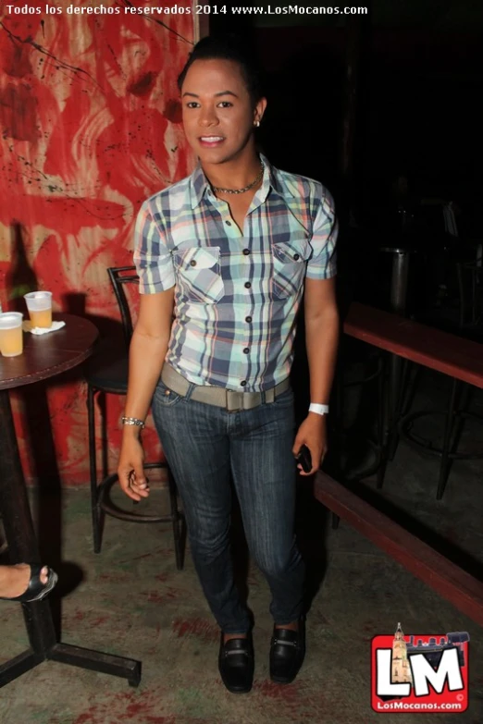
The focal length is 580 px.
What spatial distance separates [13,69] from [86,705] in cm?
253

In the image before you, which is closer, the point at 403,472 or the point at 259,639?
the point at 259,639

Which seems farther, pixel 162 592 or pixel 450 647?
pixel 162 592

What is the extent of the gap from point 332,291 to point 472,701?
1471mm

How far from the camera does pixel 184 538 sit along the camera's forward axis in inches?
111

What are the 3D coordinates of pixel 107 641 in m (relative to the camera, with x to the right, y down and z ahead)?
(-0.52, 1.08, 2.24)

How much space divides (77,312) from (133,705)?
1776 millimetres

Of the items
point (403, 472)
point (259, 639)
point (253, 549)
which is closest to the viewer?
point (253, 549)

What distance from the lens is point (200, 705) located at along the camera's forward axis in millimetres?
1968

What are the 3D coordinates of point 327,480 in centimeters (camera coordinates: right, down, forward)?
(37, 52, 254)

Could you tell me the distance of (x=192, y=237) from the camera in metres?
1.54

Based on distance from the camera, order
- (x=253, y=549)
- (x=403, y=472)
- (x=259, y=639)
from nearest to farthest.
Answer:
(x=253, y=549) → (x=259, y=639) → (x=403, y=472)

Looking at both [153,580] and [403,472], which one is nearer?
[153,580]

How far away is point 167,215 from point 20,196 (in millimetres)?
1461

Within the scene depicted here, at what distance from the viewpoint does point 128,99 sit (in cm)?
259

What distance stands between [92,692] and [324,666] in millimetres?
824

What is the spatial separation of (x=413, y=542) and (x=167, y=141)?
2.01 m

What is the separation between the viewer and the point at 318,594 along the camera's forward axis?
8.09ft

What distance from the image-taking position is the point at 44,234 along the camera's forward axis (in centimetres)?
277

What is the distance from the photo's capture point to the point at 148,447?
10.3 ft

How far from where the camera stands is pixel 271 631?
2277 mm

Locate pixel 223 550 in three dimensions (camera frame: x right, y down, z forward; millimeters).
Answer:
(-59, 617, 1900)

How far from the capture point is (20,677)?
6.82 ft
